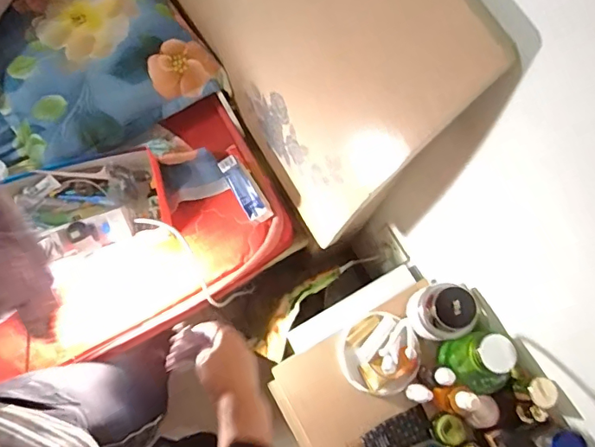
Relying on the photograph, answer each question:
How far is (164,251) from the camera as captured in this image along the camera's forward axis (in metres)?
0.86

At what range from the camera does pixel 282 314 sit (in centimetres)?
101.4

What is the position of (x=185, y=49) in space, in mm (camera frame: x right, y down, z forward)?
(-214, -330, 917)

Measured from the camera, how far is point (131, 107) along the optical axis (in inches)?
35.25

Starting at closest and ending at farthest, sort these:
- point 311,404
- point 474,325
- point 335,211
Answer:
point 474,325 → point 335,211 → point 311,404

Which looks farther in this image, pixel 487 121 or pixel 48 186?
pixel 48 186

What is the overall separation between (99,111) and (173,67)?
0.526ft

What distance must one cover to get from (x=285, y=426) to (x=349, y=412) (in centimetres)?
15.8

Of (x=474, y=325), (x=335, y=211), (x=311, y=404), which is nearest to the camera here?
(x=474, y=325)

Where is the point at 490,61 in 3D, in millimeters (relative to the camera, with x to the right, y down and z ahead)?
(199, -167, 508)

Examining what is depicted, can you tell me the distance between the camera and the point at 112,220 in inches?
32.08

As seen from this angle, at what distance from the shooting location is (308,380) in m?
1.04

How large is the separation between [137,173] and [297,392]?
562 millimetres

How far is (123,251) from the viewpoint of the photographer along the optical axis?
0.84 meters

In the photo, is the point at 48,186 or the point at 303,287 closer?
the point at 48,186

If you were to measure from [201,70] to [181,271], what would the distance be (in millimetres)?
385

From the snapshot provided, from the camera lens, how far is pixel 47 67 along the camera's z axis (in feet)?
2.93

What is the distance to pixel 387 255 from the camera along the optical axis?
1.12 meters

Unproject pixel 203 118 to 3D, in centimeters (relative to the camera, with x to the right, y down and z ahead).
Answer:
(-19.0, -21.3, 97.4)

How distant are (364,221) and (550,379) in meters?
0.45

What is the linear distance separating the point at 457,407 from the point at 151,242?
580 millimetres

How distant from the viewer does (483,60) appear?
1.698 ft
